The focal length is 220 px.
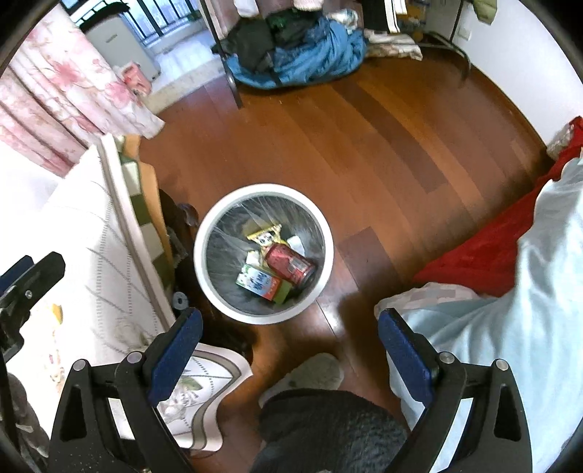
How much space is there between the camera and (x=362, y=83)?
2.502 ft

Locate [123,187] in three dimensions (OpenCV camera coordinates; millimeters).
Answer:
(-322, -117, 339)

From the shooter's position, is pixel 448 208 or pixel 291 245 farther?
pixel 448 208

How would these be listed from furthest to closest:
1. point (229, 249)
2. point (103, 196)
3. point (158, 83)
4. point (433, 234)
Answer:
point (158, 83) > point (433, 234) > point (229, 249) > point (103, 196)

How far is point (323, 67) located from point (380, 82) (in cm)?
29.8

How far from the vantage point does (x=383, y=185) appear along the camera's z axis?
2.144ft

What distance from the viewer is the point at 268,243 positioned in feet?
1.737

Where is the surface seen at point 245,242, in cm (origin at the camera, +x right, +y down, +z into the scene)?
(-10.7, -1.1, 53.9)

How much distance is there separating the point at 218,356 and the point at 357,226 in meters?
0.505

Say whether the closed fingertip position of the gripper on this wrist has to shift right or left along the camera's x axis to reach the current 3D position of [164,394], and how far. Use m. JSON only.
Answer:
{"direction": "left", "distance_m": 0.048}

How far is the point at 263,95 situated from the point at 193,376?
100.6 centimetres

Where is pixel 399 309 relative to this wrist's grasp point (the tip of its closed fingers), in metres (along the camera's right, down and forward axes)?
(0.165, 0.056, 0.172)

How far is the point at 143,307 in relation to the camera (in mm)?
292

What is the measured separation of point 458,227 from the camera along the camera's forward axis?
588 millimetres

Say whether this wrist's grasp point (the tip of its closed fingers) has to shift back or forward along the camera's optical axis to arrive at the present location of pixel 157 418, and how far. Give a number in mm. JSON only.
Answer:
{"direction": "back", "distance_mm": 87}

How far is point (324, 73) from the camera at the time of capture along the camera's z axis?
698mm

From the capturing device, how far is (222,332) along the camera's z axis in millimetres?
600

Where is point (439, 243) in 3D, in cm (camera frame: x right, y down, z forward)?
(46.9, -1.1, 58.9)

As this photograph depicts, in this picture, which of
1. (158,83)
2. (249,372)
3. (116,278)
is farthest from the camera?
(158,83)

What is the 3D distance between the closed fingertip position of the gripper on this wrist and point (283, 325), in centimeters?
51.4

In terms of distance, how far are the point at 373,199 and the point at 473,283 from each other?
0.456m

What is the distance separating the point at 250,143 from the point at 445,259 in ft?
2.391

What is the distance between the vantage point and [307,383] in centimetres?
48.6

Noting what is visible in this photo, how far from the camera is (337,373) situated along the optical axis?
1.683 ft

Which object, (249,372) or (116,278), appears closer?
(116,278)

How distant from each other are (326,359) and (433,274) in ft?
1.118

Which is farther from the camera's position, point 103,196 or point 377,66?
point 377,66
